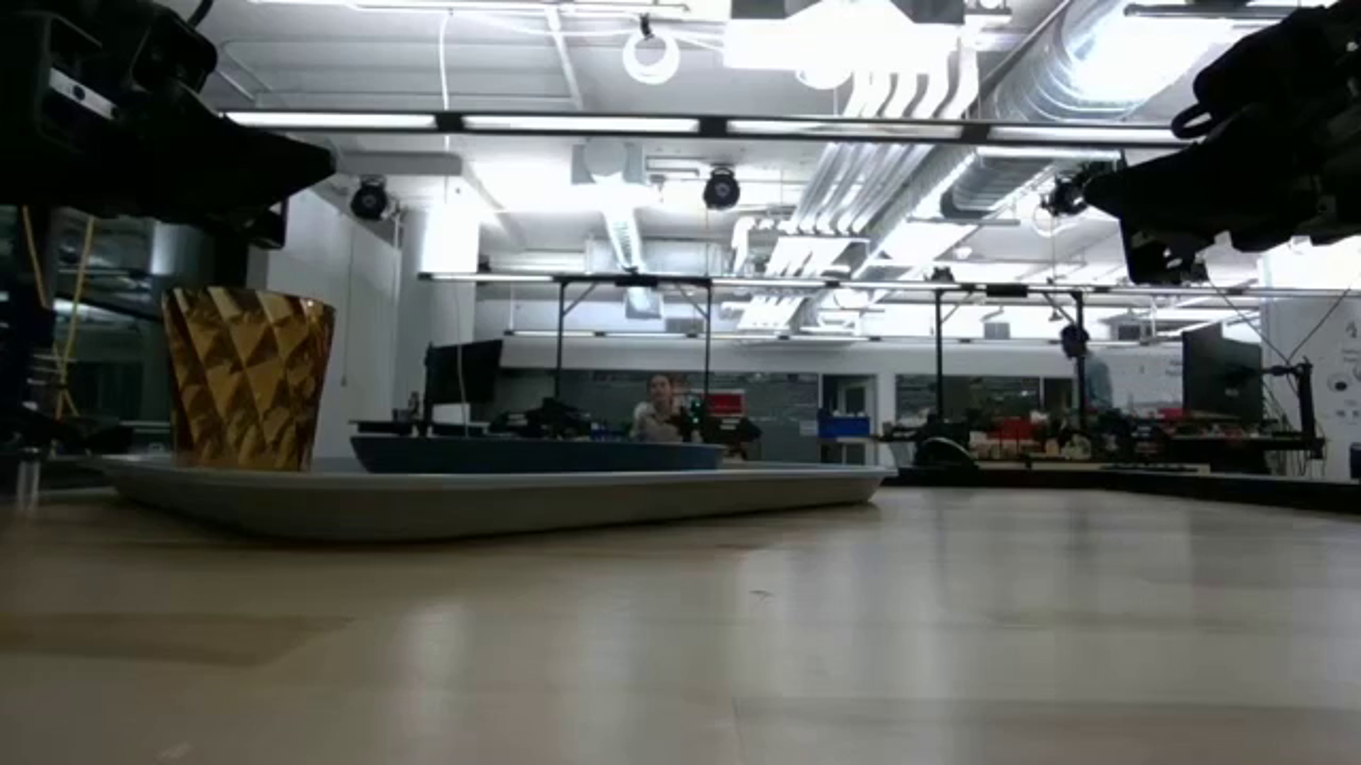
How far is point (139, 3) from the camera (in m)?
0.358
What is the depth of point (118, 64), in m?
0.356
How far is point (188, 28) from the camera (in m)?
0.384
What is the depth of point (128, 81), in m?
0.357
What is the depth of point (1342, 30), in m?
0.336
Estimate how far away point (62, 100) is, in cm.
30.2
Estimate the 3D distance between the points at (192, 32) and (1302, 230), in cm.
60.6
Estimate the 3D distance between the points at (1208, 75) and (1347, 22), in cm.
6.3
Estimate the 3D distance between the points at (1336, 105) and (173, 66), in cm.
58.8
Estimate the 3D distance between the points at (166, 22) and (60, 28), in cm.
8.9
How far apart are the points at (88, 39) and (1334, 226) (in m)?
0.605
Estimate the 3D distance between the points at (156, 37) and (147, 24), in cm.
0.8
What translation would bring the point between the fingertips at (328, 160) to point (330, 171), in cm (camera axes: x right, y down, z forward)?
0.1, 0.5, 0.1
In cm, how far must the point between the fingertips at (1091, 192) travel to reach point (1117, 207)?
1.5
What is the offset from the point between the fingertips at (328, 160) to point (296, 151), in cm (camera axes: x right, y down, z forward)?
-1.3, -0.2, -0.8
